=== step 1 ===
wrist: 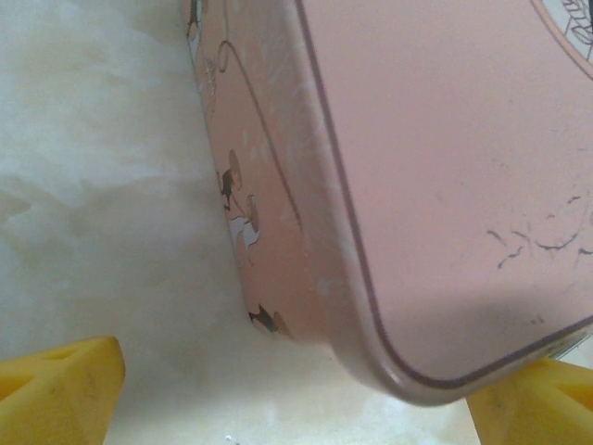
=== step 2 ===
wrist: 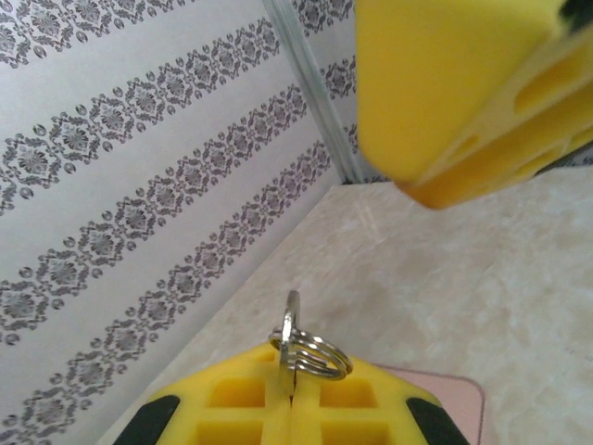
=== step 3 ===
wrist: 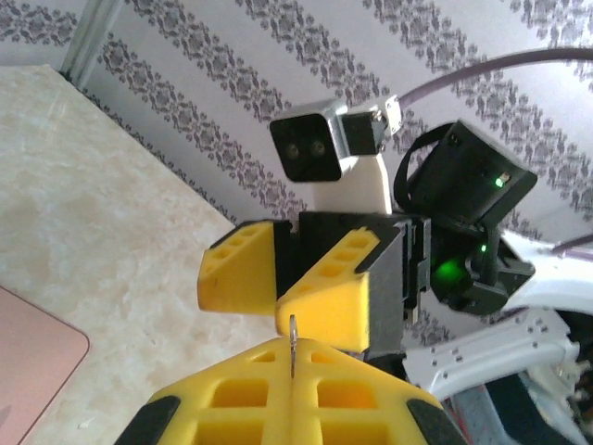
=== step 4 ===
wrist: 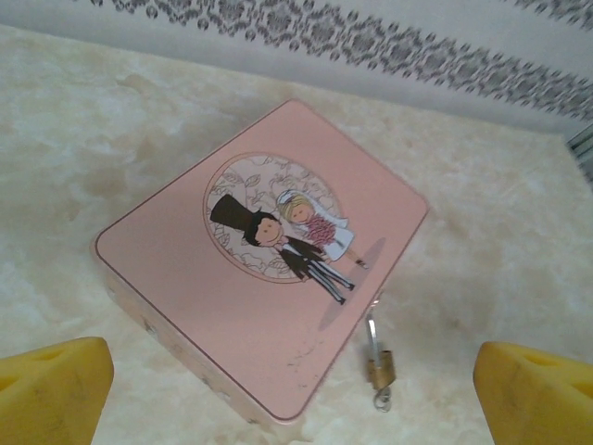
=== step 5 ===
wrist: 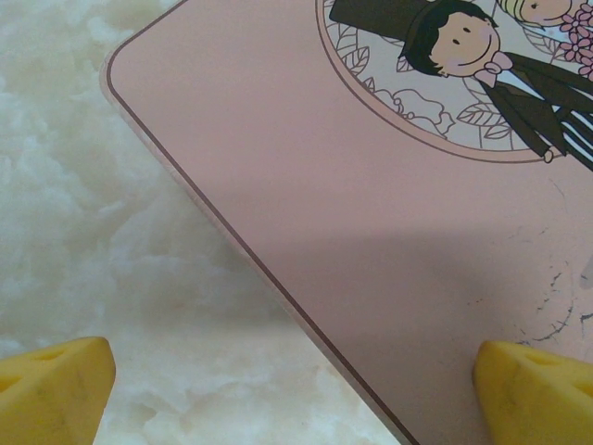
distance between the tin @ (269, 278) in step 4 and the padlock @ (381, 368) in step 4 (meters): 0.147
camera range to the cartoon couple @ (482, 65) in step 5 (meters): 0.104
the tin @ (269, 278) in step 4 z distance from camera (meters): 0.262
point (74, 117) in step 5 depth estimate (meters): 0.218
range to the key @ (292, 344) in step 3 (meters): 0.087
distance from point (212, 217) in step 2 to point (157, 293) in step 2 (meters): 0.156
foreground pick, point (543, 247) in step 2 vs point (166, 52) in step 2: point (543, 247) in step 2
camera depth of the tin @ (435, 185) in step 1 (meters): 0.065
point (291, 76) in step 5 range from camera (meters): 0.109
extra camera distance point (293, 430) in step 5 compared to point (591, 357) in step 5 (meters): 0.076
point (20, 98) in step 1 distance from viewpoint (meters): 0.120
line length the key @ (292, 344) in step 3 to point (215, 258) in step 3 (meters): 0.119
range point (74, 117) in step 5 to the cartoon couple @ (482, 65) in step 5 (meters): 0.219
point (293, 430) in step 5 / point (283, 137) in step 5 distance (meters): 0.138
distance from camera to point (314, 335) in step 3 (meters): 0.142
